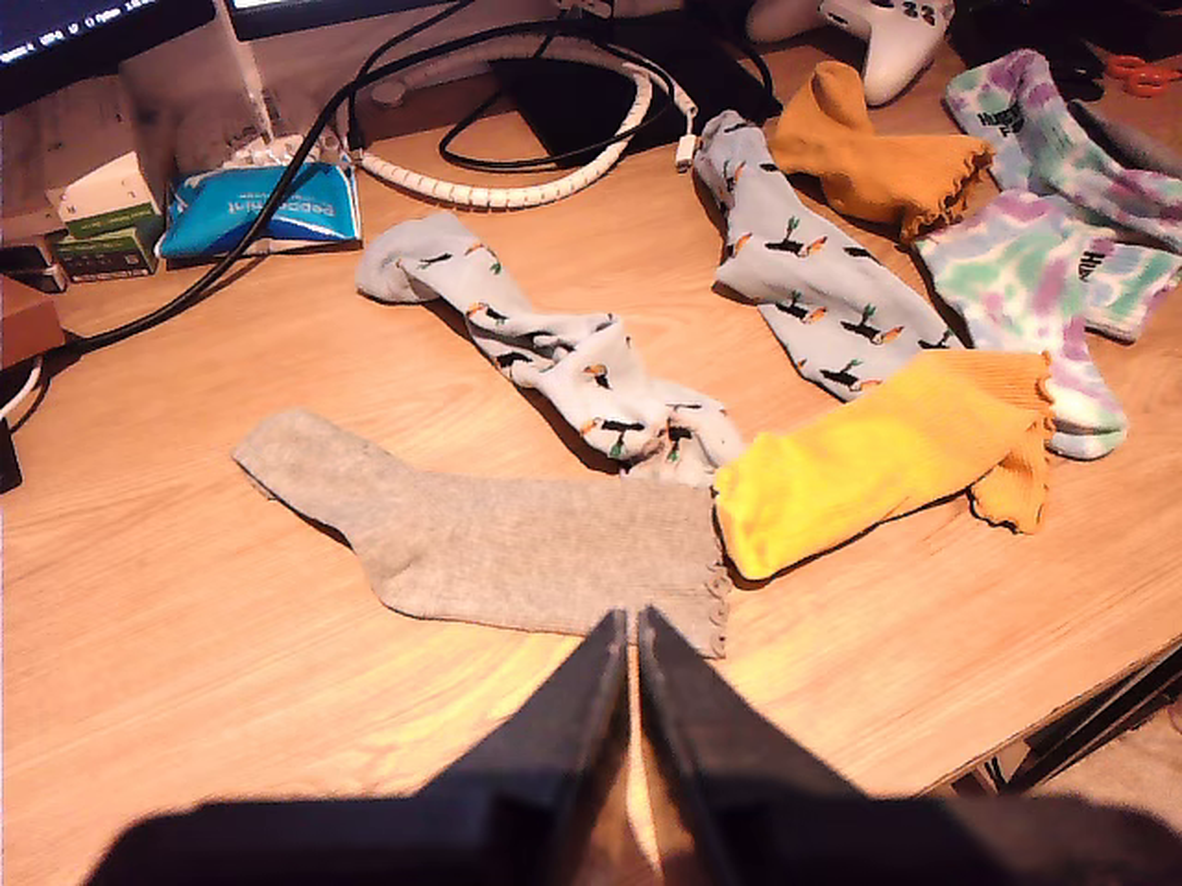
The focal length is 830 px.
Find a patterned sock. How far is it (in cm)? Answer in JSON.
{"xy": [846, 322], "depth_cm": 46.2}
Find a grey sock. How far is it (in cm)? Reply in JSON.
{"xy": [530, 554], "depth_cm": 37.0}
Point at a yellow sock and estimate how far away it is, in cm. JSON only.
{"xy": [957, 419], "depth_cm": 38.1}
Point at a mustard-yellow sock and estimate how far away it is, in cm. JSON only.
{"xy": [909, 183], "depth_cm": 49.2}
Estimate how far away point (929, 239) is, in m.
0.509
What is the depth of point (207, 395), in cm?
44.9
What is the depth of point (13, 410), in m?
0.435
